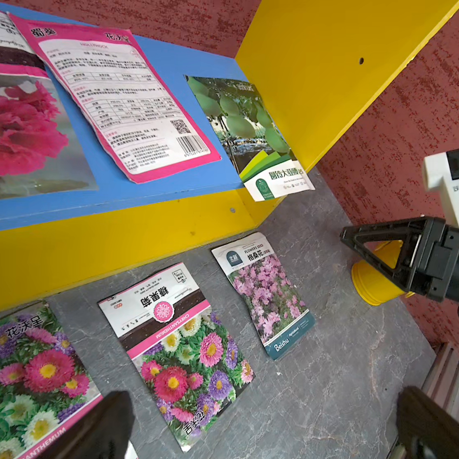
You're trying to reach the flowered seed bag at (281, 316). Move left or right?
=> right
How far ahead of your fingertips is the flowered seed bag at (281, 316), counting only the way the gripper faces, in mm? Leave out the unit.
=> 265
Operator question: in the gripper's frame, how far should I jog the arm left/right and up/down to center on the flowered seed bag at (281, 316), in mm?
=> right 27, then down 190
